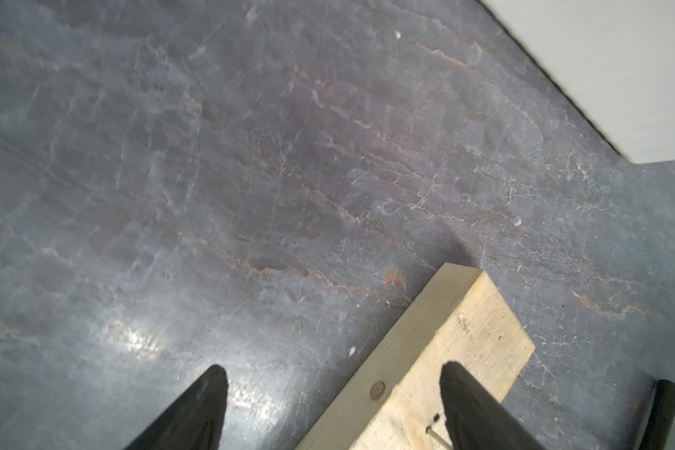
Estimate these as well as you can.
**Question:** Give me the fingertip distance to the wooden block. Report lengths in cm. Tell me briefly.
**Answer:** Approximately 11.9 cm.

